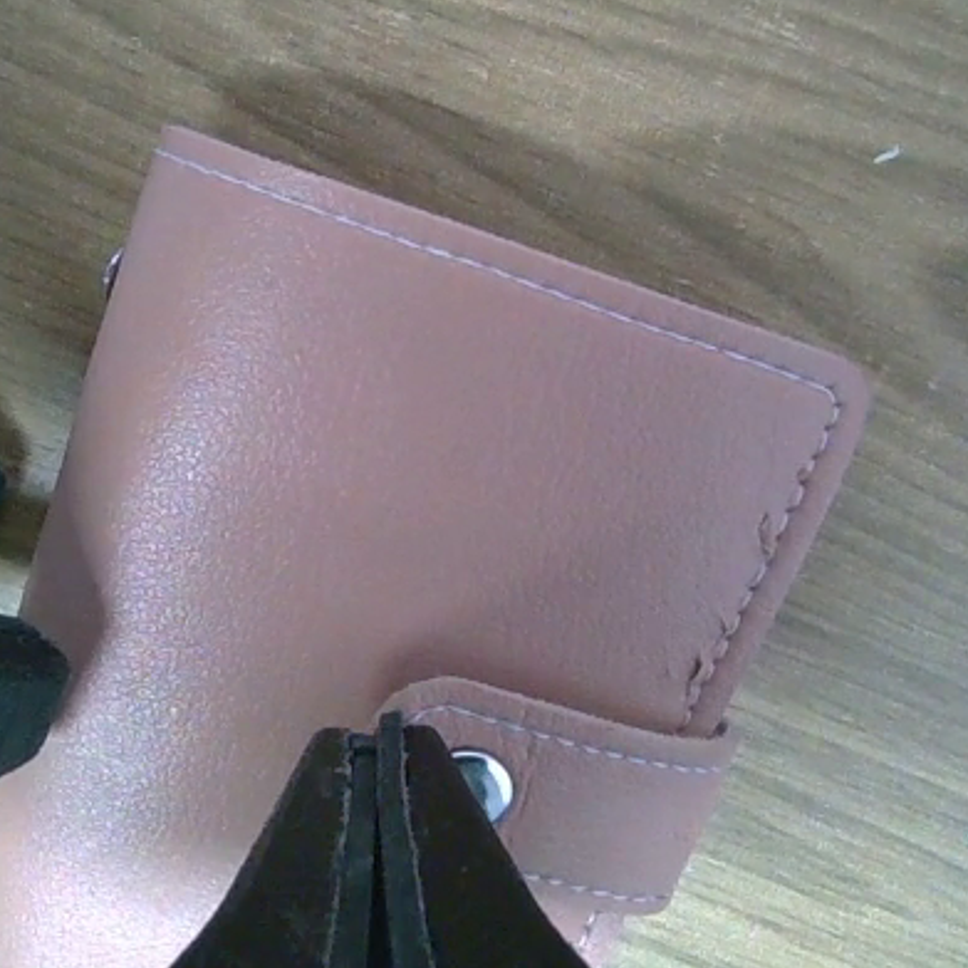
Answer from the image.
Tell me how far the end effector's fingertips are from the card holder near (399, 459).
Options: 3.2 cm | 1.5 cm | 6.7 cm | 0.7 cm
3.2 cm

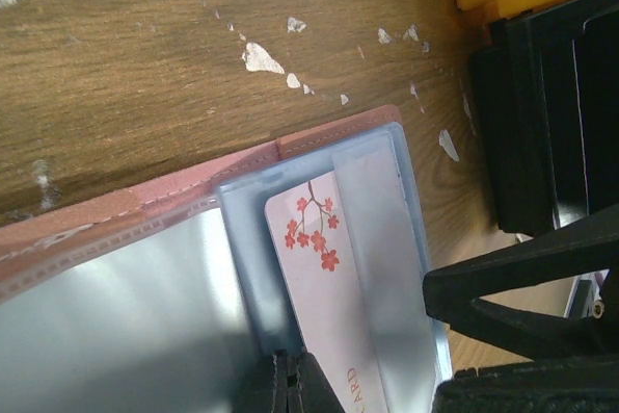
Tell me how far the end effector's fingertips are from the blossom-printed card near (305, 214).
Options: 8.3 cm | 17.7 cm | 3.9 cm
3.9 cm

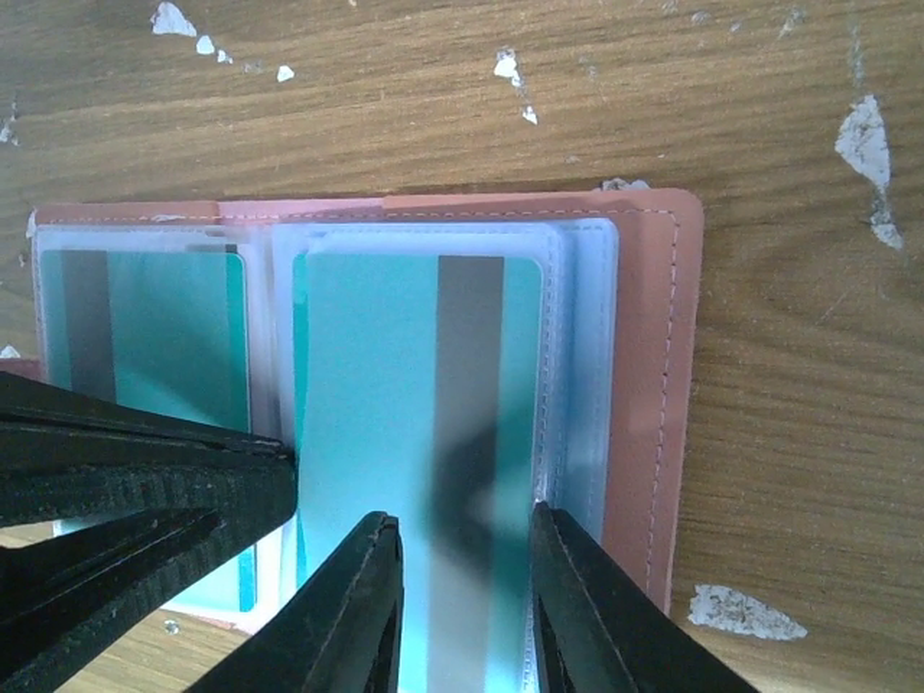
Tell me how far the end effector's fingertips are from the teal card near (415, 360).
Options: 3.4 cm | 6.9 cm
3.4 cm

